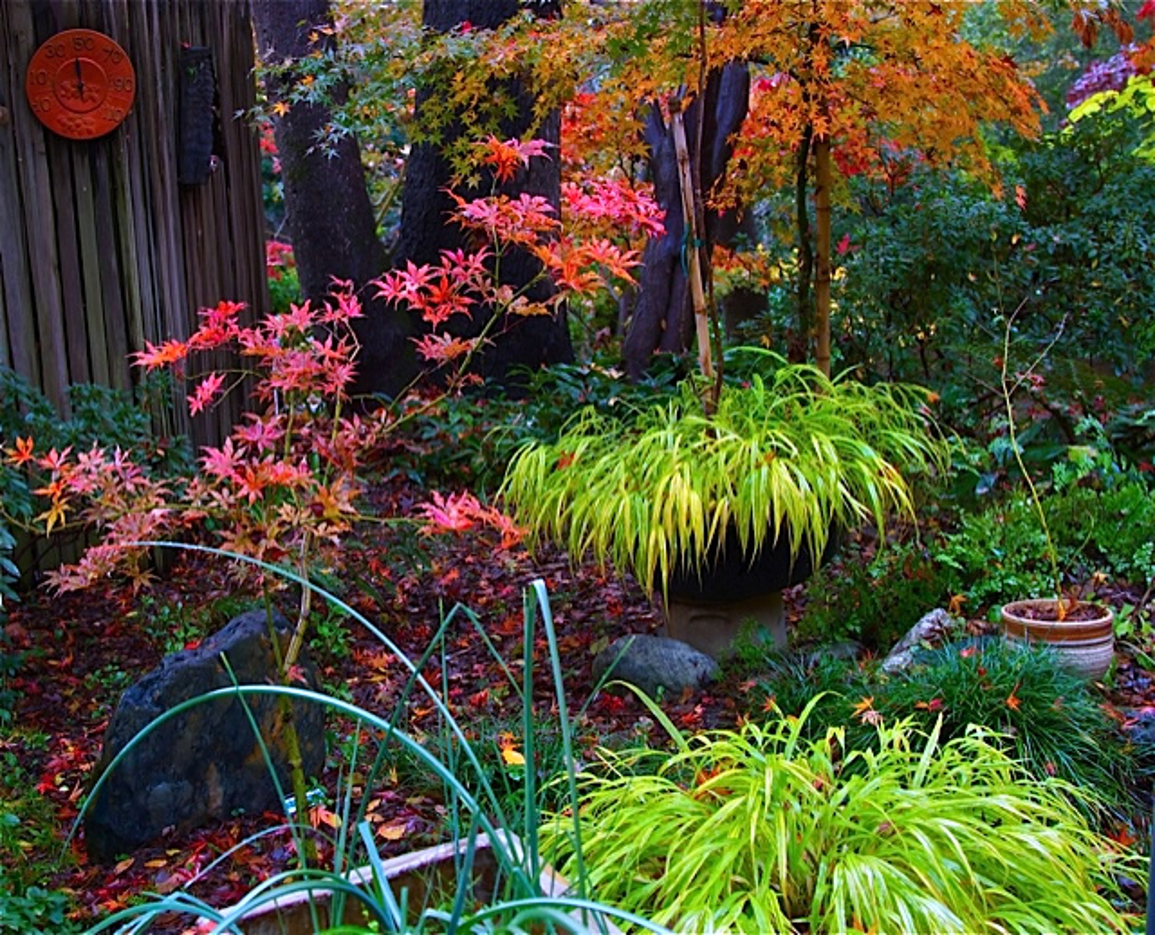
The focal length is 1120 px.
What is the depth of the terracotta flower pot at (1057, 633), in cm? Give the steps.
Edge pixels: (1001, 607), (1112, 661)
Actual size ~ 38.3 cm
Size in pixels = sqrt((1112 - 1001)**2 + (661 - 607)**2) = 123 px
Distance from the camera = focal length * actual size / size in pixels = 1120 * 38.3 / 123 = 348.7 cm
